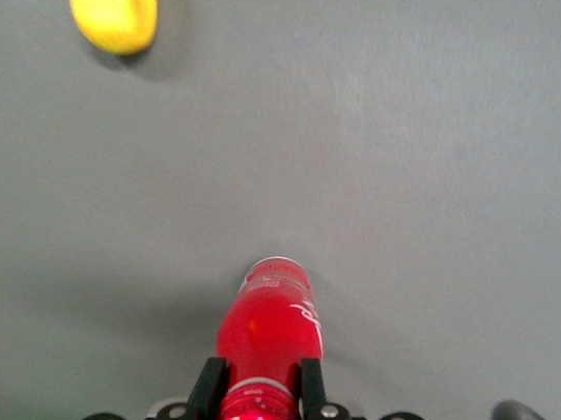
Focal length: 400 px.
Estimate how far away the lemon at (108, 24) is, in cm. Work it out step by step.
True size ≈ 4.8 cm
Endpoints: (77, 24), (156, 24)
Size in the image = 156 - 77 = 79 px
Distance from the camera = focal length × true size / size in the image = 400 × 4.8 / 79 = 24.3 cm
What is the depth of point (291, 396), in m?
0.12
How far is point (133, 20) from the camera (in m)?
0.25
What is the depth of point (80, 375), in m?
0.32
